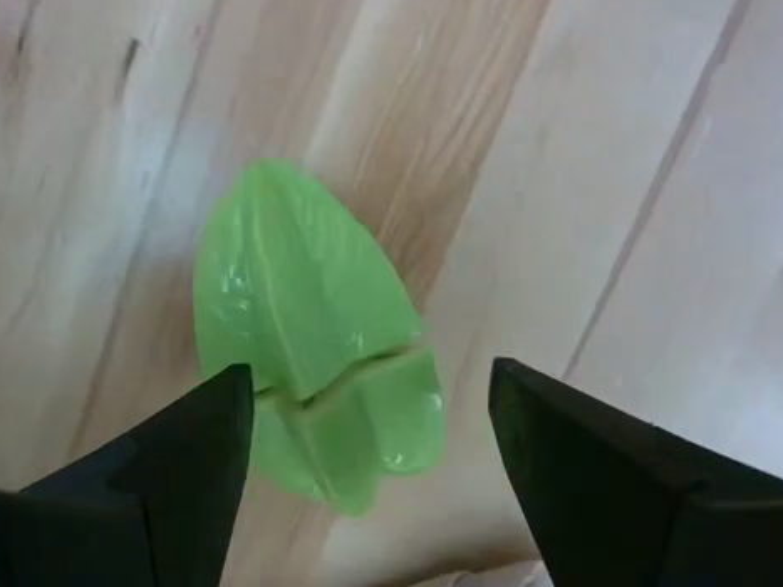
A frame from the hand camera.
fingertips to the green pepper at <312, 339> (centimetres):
1.5
